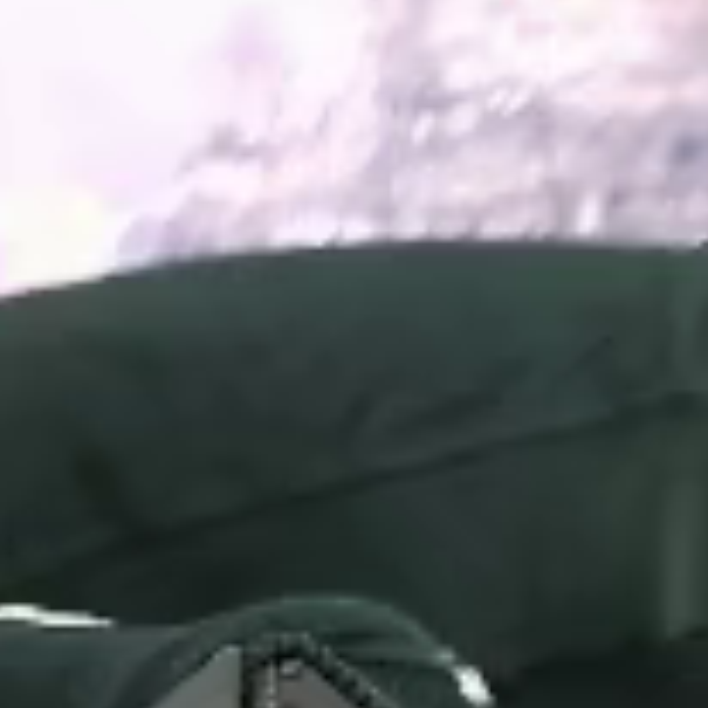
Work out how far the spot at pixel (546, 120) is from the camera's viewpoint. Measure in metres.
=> 0.395 m
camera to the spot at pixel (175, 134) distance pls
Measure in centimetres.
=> 34.9 cm
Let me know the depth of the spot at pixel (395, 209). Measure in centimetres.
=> 37.3 cm
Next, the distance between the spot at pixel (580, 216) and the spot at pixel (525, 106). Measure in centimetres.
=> 2.9 cm
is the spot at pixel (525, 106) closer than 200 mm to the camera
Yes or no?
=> no
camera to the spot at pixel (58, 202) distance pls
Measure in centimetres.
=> 33.4 cm
